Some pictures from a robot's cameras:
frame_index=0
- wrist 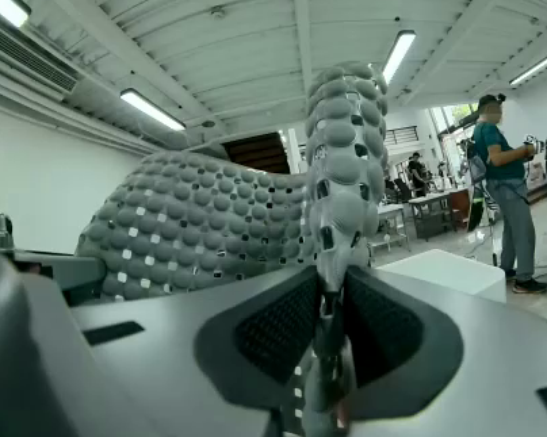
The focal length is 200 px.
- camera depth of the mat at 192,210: 0.9 feet.
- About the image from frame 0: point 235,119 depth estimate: 11.2 feet.
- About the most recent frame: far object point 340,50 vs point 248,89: Point 248,89.
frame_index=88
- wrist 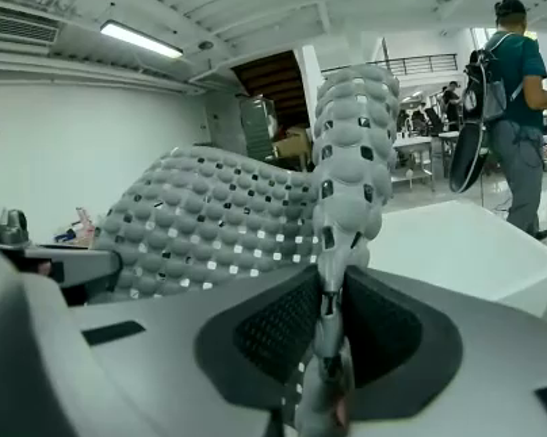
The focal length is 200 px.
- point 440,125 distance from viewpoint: 8.0 feet.
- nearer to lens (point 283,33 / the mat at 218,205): The mat at 218,205.
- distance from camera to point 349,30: 6.5 feet.
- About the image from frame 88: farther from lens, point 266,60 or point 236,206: Point 266,60.
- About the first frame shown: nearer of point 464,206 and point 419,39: Point 419,39.
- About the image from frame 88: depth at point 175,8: 5.0 feet.
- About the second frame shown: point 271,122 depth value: 11.2 feet.
